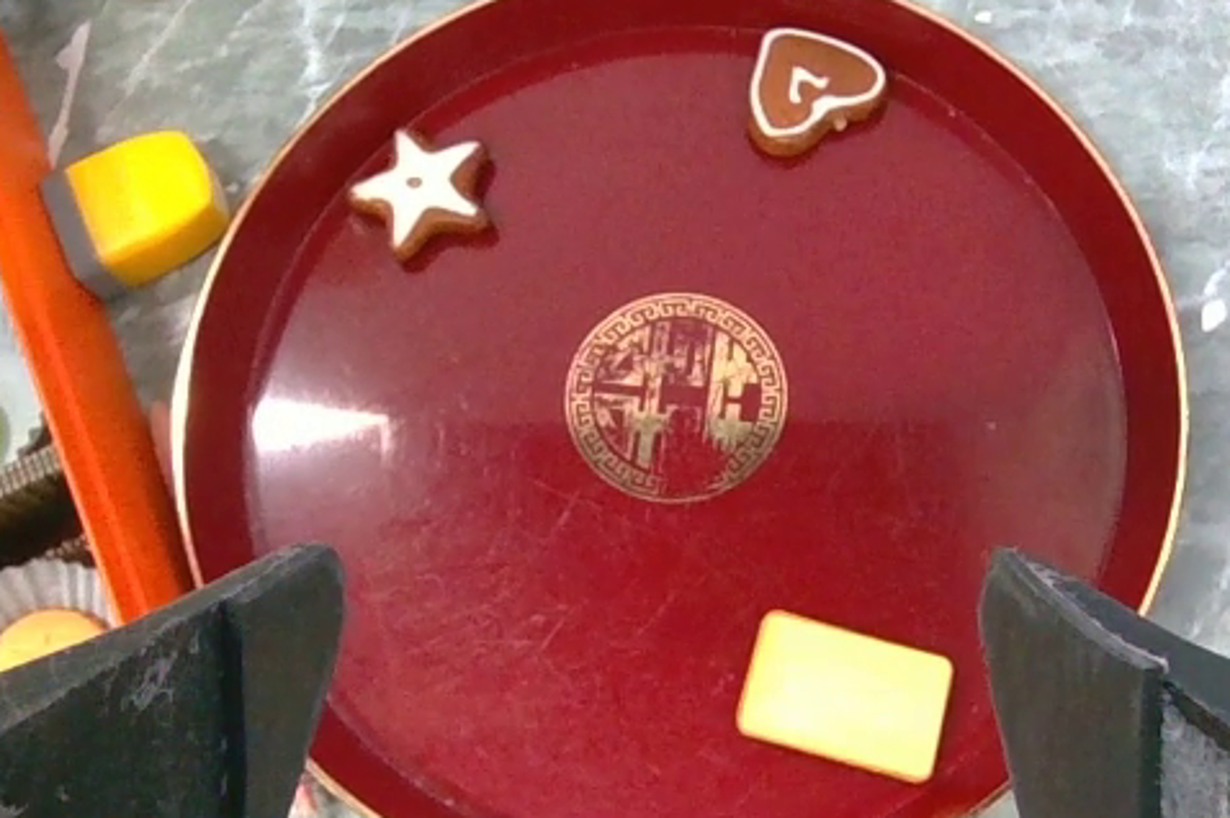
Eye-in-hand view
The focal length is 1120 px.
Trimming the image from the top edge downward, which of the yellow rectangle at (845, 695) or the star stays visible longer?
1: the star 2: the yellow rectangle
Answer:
2
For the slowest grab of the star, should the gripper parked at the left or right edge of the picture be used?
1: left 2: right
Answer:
2
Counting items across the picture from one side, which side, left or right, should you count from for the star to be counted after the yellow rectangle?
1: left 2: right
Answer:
2
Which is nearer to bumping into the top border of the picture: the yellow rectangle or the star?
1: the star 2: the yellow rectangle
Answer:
1
